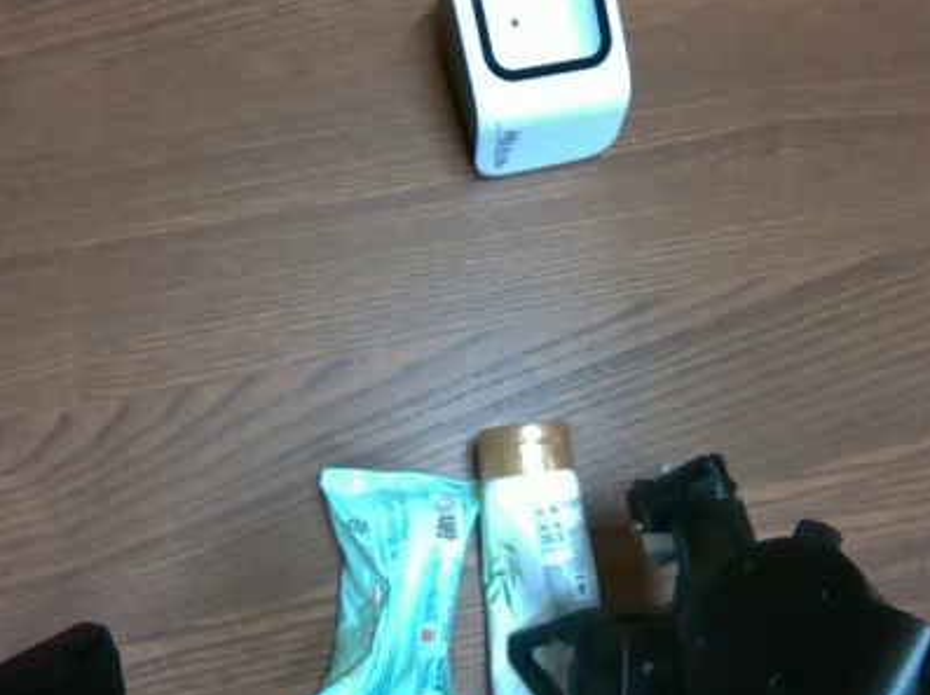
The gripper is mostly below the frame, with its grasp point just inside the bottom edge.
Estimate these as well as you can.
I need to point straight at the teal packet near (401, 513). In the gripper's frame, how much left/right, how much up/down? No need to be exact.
5 cm to the left; 15 cm down
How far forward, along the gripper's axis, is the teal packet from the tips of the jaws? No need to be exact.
~25 cm
